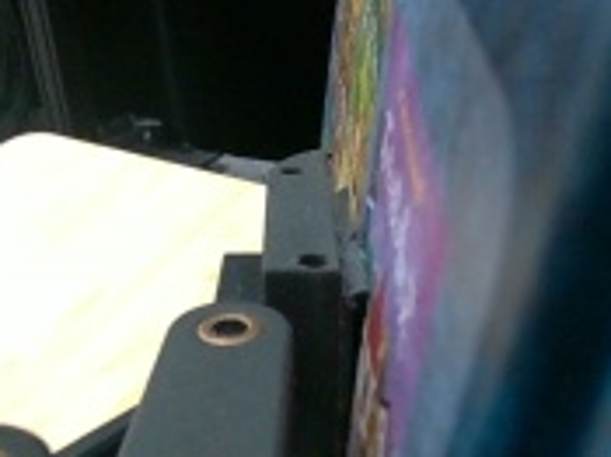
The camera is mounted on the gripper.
The point at (x=75, y=329) sits forty-three centimetres from the camera.
Going straight from the point at (x=92, y=5) to the point at (x=211, y=200) covers one hundred twenty centimetres.
The point at (x=92, y=235) is at a depth of fifty-two centimetres.
The estimated depth of the point at (x=78, y=127) from the camera is one hundred sixty-nine centimetres.
The distance from the point at (x=123, y=158) to the point at (x=78, y=127) is one hundred fifteen centimetres.
The camera is separated from the point at (x=211, y=200) by fifty-five centimetres.
